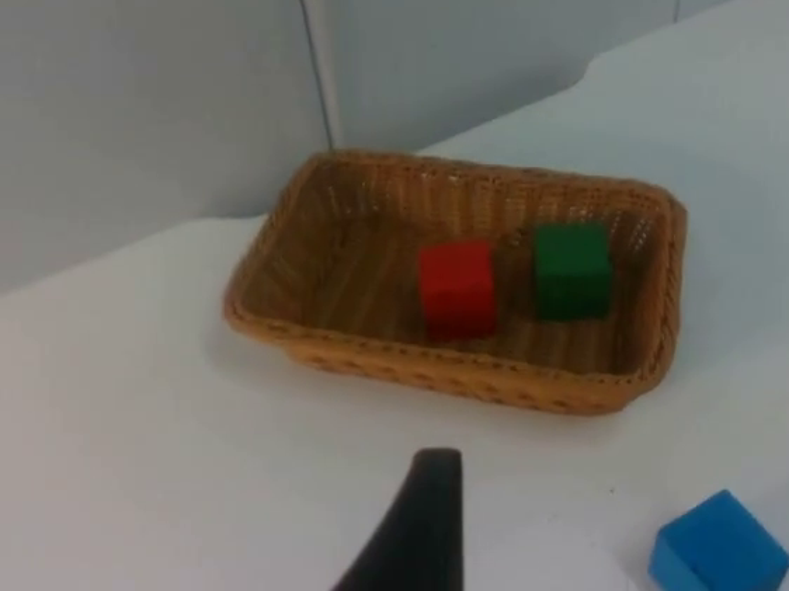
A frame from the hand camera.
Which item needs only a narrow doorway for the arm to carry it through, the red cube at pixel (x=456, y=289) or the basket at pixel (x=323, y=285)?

the red cube

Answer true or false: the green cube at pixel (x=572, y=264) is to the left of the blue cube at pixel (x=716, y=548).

true

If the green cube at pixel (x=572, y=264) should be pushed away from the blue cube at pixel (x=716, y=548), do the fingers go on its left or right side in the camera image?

right

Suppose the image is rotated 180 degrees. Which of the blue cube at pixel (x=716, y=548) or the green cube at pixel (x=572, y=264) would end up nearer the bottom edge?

the green cube

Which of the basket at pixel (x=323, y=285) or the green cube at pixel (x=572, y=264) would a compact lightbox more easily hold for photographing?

the green cube

